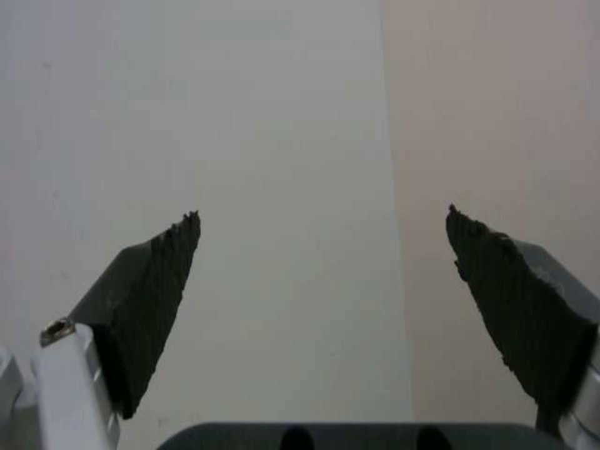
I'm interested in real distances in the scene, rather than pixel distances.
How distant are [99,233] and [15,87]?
1.163 ft

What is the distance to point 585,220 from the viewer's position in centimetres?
97.4

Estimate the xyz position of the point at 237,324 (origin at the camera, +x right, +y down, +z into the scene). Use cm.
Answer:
(-16.7, 19.5, 81.6)

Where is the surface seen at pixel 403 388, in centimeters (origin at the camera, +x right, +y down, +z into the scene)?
(29.1, 33.9, 85.3)

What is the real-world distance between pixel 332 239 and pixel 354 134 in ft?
0.808

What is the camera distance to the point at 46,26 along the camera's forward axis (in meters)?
0.809

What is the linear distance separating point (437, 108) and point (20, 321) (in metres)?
1.226

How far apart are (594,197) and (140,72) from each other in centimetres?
142.1

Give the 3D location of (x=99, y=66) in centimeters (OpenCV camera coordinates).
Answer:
(-54.4, -32.9, 82.3)

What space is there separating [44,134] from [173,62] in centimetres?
35.6

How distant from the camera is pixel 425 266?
900 millimetres

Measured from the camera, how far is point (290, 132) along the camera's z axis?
2.906 ft

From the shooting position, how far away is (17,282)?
758 millimetres

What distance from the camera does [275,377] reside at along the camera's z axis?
814 mm

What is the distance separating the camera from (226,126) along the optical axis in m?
0.859

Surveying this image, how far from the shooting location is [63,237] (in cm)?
78.1

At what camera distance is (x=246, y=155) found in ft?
2.829

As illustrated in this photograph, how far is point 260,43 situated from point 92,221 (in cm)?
58.8
